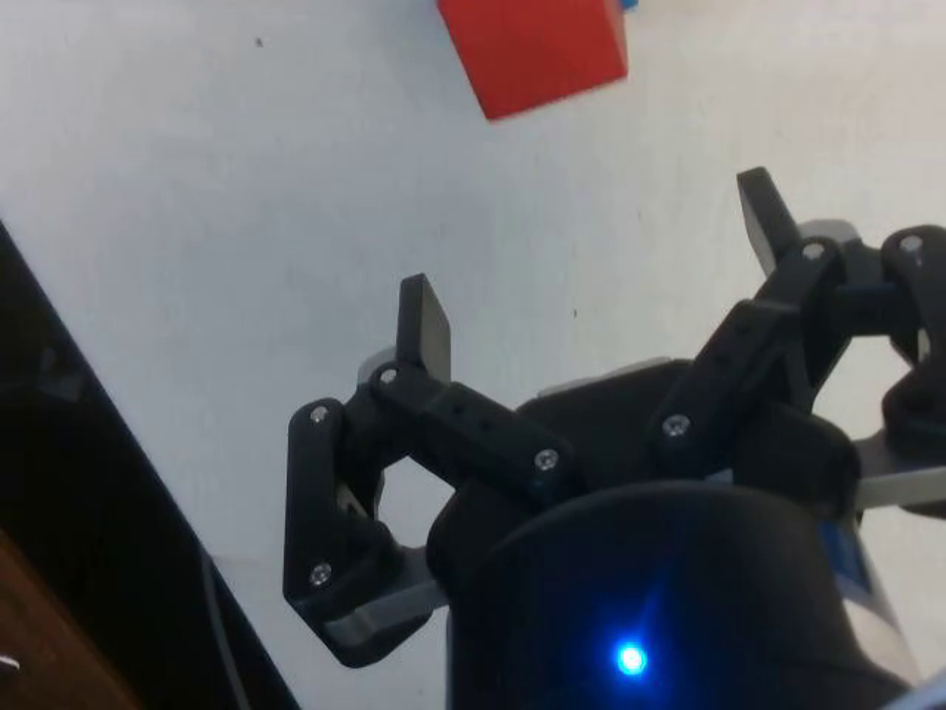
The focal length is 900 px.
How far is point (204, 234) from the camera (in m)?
0.468
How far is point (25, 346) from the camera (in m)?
1.532
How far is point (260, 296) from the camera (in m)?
0.494
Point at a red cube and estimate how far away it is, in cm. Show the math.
Position in the image: (532, 53)
Endpoints: (460, 60), (627, 60)
Size in the image = 627 - 460 = 167 px
Actual size ~ 5.1 cm
Distance = focal length * actual size / size in the image = 900 * 5.1 / 167 = 27.5 cm
